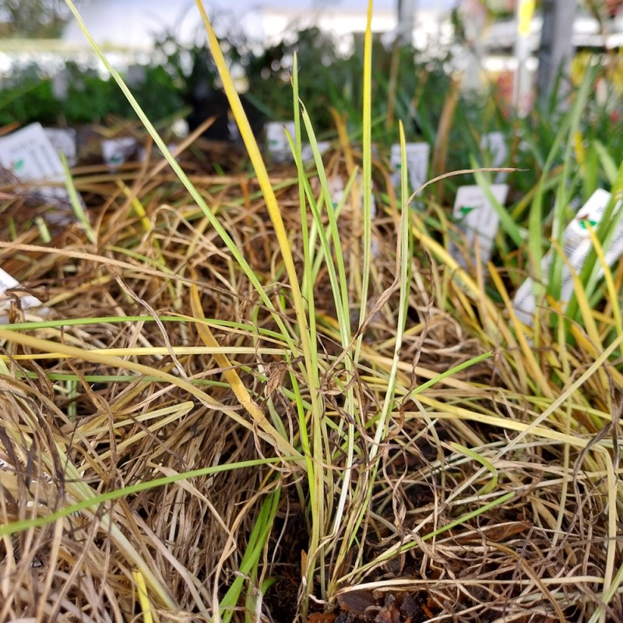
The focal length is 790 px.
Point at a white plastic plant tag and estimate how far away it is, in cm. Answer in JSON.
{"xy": [477, 219], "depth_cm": 49.6}
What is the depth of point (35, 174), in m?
0.535
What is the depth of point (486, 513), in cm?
37.7
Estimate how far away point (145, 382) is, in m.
0.373
